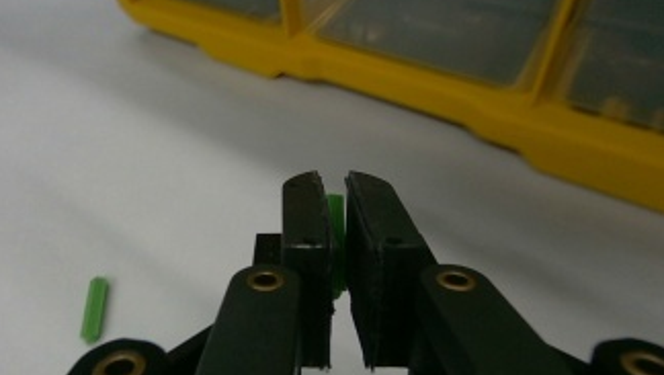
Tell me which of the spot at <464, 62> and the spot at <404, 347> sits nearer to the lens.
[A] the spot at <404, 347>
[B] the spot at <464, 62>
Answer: [A] the spot at <404, 347>
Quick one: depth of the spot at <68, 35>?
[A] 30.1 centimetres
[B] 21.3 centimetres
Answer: [A] 30.1 centimetres
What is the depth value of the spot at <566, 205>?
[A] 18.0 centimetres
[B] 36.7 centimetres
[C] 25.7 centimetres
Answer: [A] 18.0 centimetres
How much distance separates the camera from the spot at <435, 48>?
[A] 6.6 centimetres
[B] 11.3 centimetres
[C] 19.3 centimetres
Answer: [C] 19.3 centimetres
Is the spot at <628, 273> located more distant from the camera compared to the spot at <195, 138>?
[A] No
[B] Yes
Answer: [A] No
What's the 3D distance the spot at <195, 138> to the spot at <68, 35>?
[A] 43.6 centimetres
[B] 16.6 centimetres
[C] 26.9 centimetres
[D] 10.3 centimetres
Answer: [B] 16.6 centimetres
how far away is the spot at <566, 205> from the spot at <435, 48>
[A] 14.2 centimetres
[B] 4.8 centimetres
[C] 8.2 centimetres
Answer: [C] 8.2 centimetres
